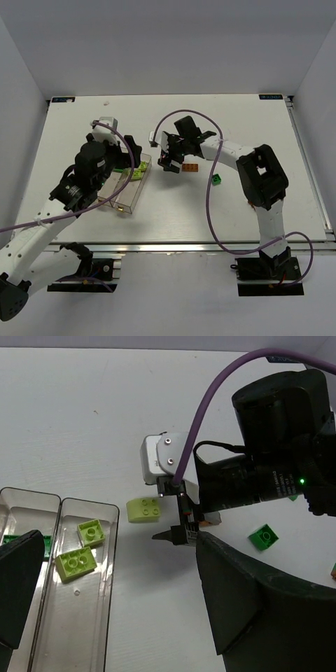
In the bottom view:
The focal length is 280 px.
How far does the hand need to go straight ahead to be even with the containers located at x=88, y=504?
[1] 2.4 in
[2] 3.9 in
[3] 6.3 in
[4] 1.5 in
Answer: [3] 6.3 in
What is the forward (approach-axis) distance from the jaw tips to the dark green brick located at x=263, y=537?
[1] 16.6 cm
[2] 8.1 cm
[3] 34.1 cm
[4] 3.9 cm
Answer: [1] 16.6 cm
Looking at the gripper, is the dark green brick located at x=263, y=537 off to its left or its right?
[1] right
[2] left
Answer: [1] right
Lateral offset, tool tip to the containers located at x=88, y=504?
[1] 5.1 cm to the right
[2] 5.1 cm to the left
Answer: [2] 5.1 cm to the left
